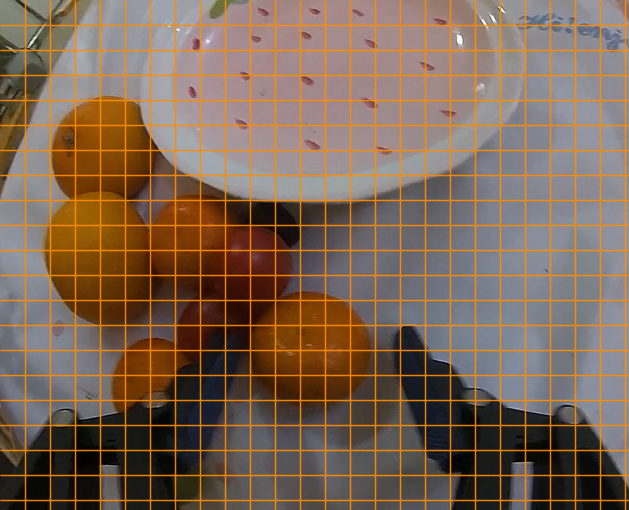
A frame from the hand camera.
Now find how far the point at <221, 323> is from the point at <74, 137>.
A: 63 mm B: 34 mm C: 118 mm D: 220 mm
C
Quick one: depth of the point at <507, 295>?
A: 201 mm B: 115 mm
B
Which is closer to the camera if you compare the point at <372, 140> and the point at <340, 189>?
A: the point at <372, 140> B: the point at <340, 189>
B
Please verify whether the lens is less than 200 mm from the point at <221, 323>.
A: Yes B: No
A
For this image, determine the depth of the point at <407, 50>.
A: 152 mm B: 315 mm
A
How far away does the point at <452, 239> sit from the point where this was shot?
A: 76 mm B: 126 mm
B
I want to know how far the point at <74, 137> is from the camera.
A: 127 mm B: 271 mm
A
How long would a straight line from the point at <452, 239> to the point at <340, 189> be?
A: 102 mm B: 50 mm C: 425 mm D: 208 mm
B
